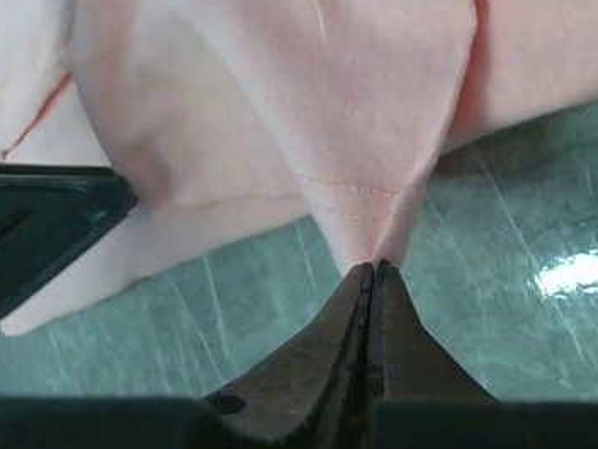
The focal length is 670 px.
(1) Distance, the spot at pixel 46,291 to the spot at pixel 461,65?
(1) 15.9 in (2) 9.3 in
Solution: 1
(2) depth of the spot at pixel 56,317
(1) 48.4 in (2) 12.7 in (3) 19.8 in (4) 31.0 in
Solution: 3
(3) distance the spot at pixel 24,65 and the spot at pixel 479,403
(1) 15.7 in (2) 33.7 in
Solution: 1
(4) distance the spot at pixel 236,230 and the spot at pixel 56,317
(1) 11.4 in (2) 24.6 in (3) 2.4 in (4) 5.3 in
Solution: 1
(5) I'm trying to tell which is farther from the camera, the spot at pixel 479,403 or the spot at pixel 461,65.
(1) the spot at pixel 479,403 (2) the spot at pixel 461,65
Solution: 2
(6) How far is the spot at pixel 46,291 from me, looking through this camera?
(1) 43.1 in (2) 64.6 in (3) 19.1 in (4) 28.7 in
Solution: 3
(7) What's nearer the camera in this picture, the spot at pixel 24,65 or the spot at pixel 236,230?
(1) the spot at pixel 236,230 (2) the spot at pixel 24,65
Solution: 1
